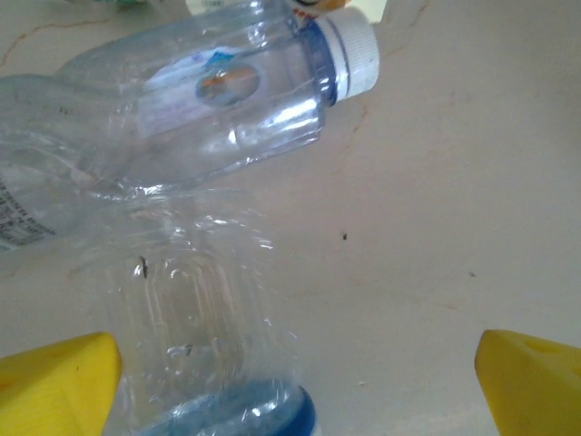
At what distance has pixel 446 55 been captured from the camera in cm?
17.3

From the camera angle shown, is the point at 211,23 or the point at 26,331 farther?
the point at 26,331

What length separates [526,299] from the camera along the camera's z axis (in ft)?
0.536

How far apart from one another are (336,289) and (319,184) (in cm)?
4.7

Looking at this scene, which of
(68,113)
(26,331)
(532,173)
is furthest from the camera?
(532,173)

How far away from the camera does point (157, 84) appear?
108 mm

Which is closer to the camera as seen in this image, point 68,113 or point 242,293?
point 68,113

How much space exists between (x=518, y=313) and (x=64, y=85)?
0.200 meters

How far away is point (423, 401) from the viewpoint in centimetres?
15.4

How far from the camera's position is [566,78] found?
178 mm

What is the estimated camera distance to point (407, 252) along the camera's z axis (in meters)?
0.161

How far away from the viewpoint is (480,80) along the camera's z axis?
17.4 centimetres

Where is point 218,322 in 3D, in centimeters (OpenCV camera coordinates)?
(-3.1, 4.4, 15.1)

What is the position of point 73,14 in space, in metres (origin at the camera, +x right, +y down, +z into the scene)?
(-0.098, -0.092, 0.160)

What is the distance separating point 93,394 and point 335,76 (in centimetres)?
11.6

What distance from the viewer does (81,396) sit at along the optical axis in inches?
3.09

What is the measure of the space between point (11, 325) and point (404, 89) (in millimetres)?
200
